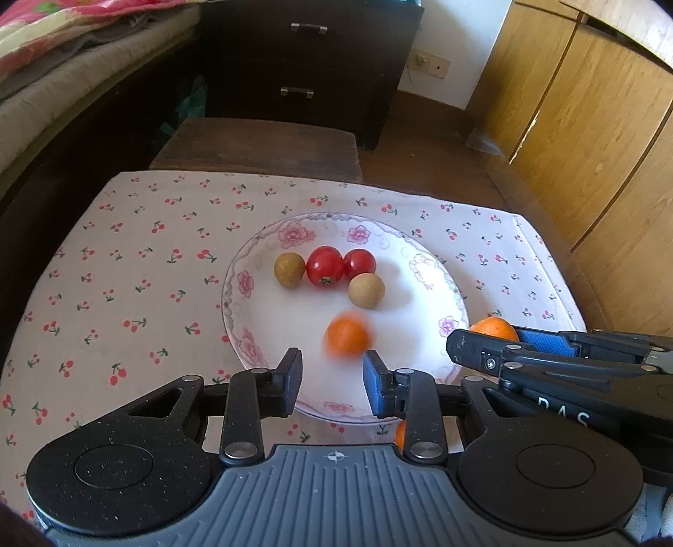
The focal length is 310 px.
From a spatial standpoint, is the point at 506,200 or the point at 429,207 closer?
the point at 429,207

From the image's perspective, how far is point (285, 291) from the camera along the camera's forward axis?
0.817ft

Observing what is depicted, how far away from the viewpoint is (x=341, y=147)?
1.412 ft

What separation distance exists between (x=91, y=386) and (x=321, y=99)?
2.889 feet

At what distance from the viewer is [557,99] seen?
2.144ft

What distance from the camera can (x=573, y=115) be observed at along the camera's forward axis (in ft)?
1.987

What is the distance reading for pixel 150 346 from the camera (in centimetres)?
20.0

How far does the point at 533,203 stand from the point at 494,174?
0.253 m

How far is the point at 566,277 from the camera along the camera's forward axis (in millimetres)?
693

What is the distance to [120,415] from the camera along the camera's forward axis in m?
0.062

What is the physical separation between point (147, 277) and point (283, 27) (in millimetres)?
755

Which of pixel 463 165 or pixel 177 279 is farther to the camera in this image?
pixel 463 165

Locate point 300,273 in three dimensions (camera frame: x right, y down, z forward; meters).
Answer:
(-0.028, -0.009, 0.245)

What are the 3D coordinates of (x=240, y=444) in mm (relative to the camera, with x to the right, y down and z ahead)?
(-21, 35, 62)

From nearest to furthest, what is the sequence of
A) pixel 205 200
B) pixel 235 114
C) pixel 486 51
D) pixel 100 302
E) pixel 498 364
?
pixel 498 364 < pixel 100 302 < pixel 205 200 < pixel 235 114 < pixel 486 51

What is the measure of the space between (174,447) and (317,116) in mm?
947

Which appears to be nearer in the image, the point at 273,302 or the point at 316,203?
the point at 273,302

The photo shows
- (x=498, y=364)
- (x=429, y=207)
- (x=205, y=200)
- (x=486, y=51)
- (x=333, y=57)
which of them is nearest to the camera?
(x=498, y=364)

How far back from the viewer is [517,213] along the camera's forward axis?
907mm

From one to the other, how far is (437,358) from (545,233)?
805mm

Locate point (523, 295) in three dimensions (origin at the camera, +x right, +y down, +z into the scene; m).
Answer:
(0.214, 0.012, 0.314)

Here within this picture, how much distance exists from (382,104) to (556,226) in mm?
618

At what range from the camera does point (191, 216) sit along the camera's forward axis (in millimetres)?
293
